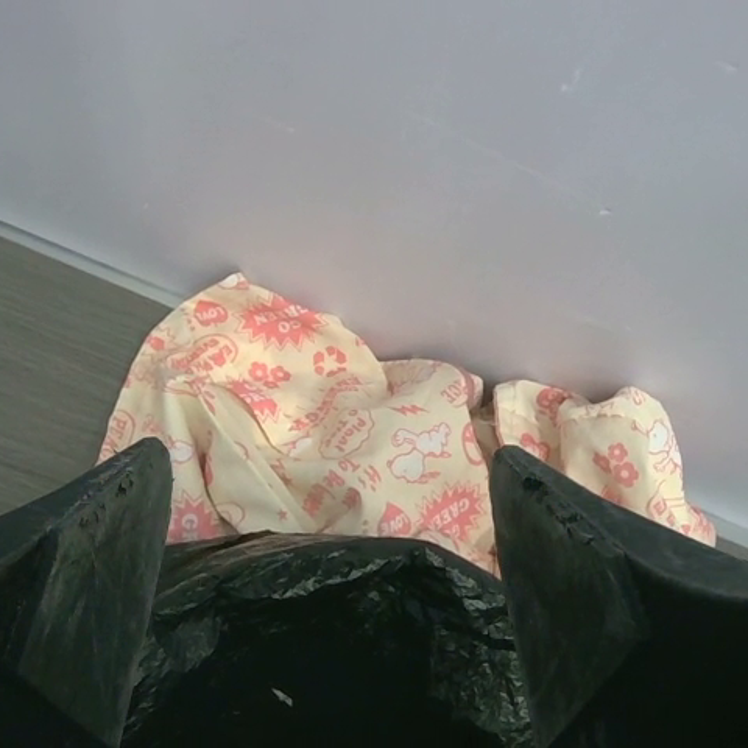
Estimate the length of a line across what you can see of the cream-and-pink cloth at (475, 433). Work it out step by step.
Real size ≈ 40.7 cm
Endpoints: (118, 399), (678, 453)
Size in the image = sqrt((678 - 118)^2 + (453 - 399)^2) = 563 px
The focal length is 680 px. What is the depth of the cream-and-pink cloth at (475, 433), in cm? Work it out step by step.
Depth = focal length * real size / size in the image = 680 * 40.7 / 563 = 49.2 cm
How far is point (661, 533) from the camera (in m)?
0.093
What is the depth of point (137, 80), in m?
0.400
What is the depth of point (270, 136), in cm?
41.2
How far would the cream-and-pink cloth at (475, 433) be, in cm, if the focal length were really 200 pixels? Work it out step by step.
Depth = focal length * real size / size in the image = 200 * 40.7 / 563 = 14.5 cm
